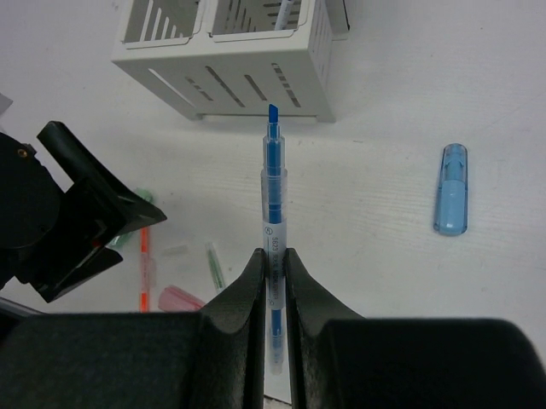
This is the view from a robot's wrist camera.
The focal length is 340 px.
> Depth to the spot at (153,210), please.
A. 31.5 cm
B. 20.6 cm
A
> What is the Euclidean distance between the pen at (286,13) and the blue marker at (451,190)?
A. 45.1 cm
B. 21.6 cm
B
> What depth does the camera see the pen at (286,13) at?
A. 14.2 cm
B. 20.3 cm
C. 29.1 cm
C
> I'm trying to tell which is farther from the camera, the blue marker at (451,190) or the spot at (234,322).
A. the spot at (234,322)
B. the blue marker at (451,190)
B
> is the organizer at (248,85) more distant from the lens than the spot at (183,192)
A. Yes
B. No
B
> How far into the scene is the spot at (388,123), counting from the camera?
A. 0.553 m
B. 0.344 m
B
